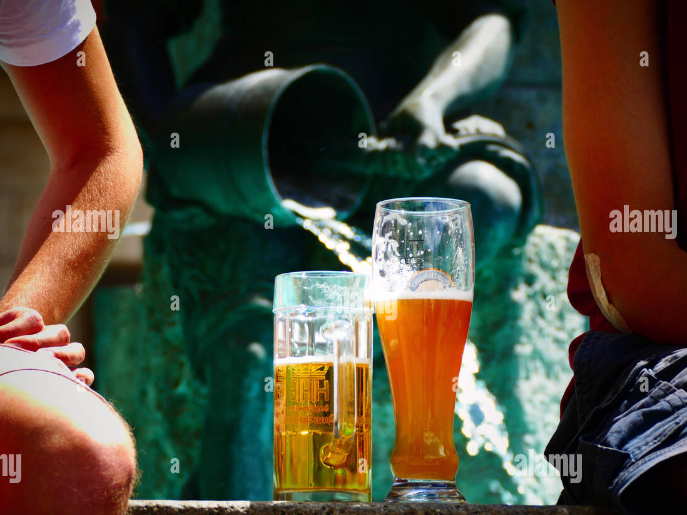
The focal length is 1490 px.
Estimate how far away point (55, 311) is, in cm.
122.2
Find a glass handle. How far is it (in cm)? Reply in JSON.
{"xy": [341, 393], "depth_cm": 121.6}
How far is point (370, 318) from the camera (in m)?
1.27
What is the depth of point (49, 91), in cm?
128.7
